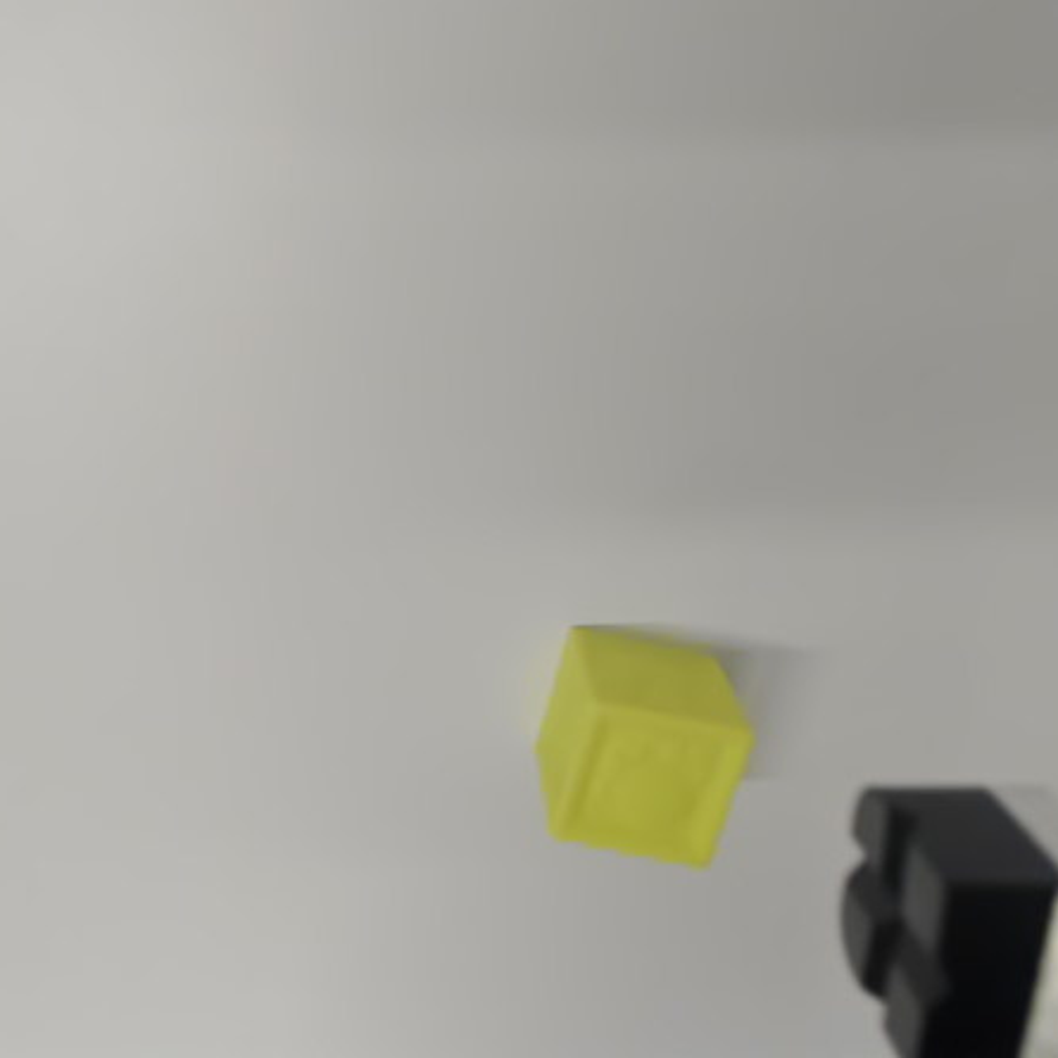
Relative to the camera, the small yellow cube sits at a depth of fifteen inches.
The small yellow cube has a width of three inches.
